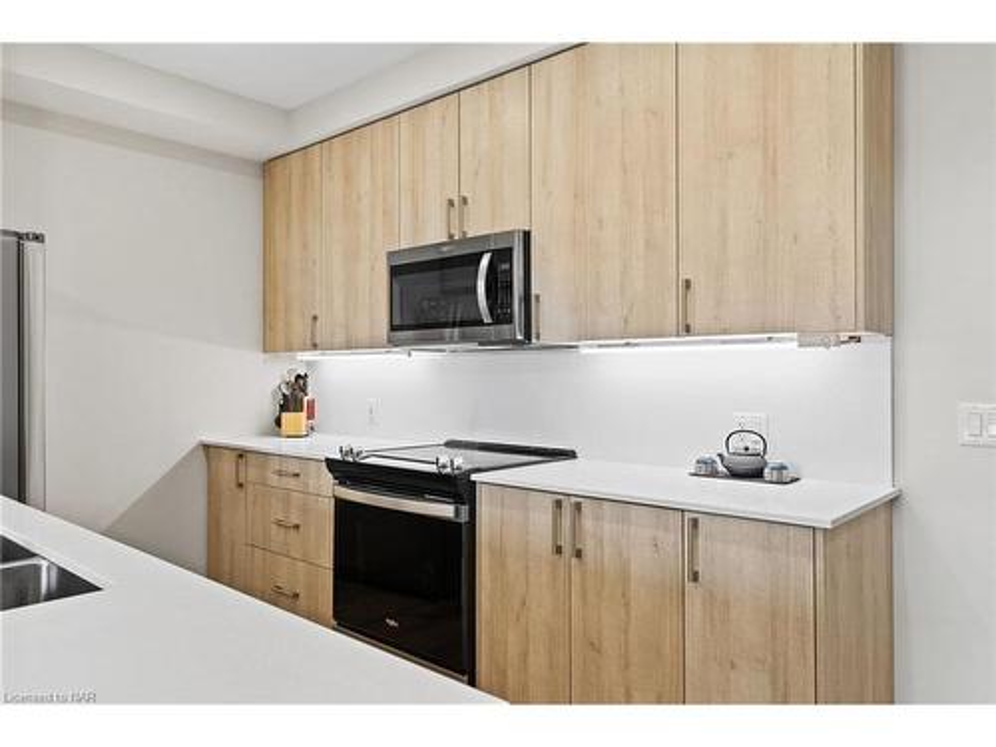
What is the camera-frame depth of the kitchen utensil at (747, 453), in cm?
232.0
